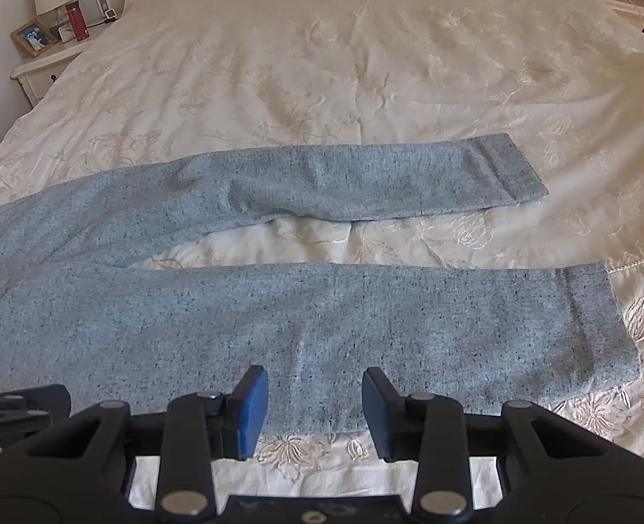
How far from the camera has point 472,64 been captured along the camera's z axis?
777 mm

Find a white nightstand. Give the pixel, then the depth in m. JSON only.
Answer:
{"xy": [38, 73], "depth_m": 1.620}

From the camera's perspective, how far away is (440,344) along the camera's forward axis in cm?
39.1

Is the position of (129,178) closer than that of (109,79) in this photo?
Yes

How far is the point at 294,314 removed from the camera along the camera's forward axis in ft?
1.428

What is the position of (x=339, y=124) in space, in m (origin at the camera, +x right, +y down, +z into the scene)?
(0.027, -0.213, 0.661)

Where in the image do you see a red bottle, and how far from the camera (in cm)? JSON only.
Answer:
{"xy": [74, 21], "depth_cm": 149.5}

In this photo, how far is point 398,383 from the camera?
0.375 metres

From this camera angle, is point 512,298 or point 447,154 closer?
point 512,298

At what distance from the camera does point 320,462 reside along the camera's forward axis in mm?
344

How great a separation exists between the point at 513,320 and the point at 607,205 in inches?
9.34

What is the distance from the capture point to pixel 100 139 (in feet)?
2.461

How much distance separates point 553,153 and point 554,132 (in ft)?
0.184

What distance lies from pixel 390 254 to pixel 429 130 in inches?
10.21

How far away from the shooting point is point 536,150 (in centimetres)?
57.1

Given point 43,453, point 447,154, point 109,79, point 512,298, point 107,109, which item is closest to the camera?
point 43,453

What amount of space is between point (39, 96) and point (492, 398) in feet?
7.294

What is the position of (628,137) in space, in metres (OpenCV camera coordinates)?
(0.462, -0.188, 0.527)

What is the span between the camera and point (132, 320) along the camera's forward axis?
453 mm
